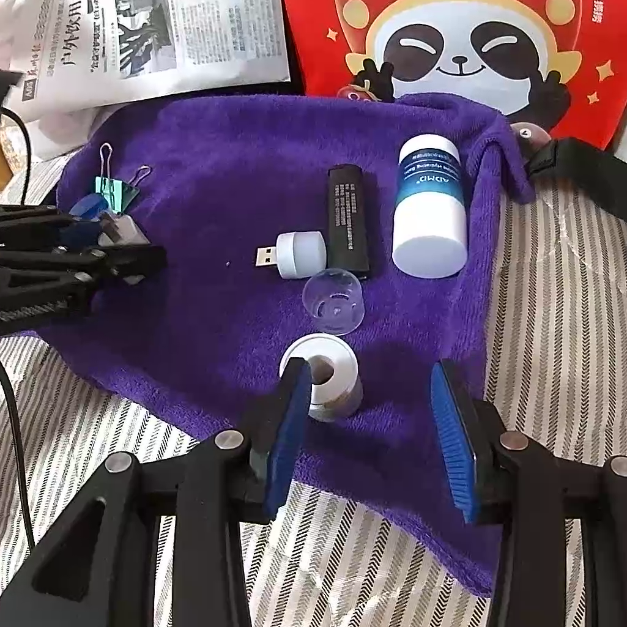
For grasp planning purposes, which is wider in reality, the USB light seen at (296,255) or the blue-white bottle seen at (431,215)?
Answer: blue-white bottle
To reach the small white cylinder seen at (324,377), does the blue-white bottle seen at (431,215) need to go left or right, judging by the image?
Answer: left
Keeping the USB light seen at (296,255) where it is, which way must the blue-white bottle seen at (431,215) be moved to reach it, right or left?
Answer: left
The small white cylinder seen at (324,377) is the target. Does the black stick seen at (348,221) need to go farther from the camera or closer to it to reach it? Answer with one word.
Answer: closer
Considering the location of the USB light seen at (296,255), what displacement along the camera's left/right, up/down and forward/back would the black stick seen at (348,221) need to reach it? (in m)
Answer: left by 0.024, down by 0.019 and back by 0.020
On screen, relative to the blue-white bottle seen at (431,215), is the small white cylinder seen at (324,377) up or down?
Answer: down
